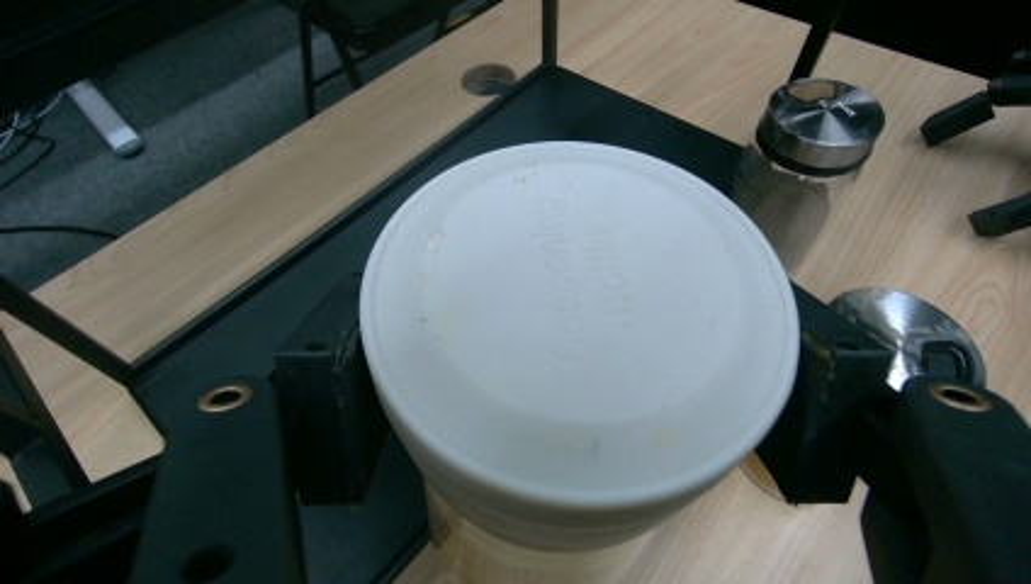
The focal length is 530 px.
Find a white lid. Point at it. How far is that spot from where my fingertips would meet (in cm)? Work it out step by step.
Where the fingertips would meet: pixel (560, 327), depth: about 11.4 cm
White lid: pixel (579, 322), depth: about 7.8 cm
Forward = object depth - fingertip depth = 7.8 - 11.4 = -3.6 cm
Right of the fingertips: about 0.0 cm
Down from the fingertips: about -0.3 cm
Distance = sqrt(forward^2 + right^2 + down^2) = sqrt((-3.6)^2 + 0.0^2 + (-0.3)^2) = 3.6 cm
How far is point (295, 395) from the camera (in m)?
0.077
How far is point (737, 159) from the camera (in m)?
0.391
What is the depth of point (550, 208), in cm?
9.0
